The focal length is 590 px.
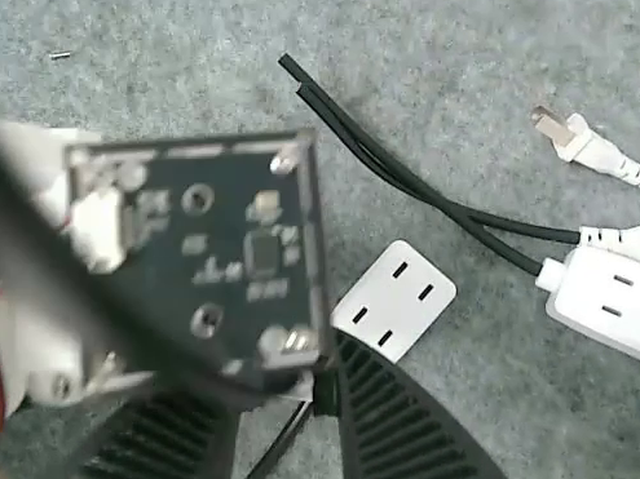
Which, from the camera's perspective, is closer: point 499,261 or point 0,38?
point 499,261

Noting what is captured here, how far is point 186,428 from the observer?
9.4cm

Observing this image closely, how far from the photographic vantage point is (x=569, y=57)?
0.792ft

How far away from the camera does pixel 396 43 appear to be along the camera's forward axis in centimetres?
24.5

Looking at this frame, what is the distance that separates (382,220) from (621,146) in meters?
0.100

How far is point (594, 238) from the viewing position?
0.743ft

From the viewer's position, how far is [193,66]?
0.836 feet

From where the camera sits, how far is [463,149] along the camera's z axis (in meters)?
0.239

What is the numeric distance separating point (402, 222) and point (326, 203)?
32 millimetres

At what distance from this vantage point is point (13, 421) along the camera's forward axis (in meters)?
0.227

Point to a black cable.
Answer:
[273, 451]

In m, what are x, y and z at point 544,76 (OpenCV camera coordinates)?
(0.092, -0.067, 0.241)

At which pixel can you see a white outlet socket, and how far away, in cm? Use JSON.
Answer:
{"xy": [393, 301], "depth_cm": 22.9}

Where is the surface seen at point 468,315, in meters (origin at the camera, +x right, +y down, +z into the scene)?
(0.058, 0.030, 0.231)

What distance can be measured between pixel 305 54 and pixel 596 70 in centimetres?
12.0

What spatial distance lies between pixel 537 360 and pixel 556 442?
3.0cm

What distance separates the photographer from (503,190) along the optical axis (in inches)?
9.28

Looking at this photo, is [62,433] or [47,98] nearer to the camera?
[62,433]
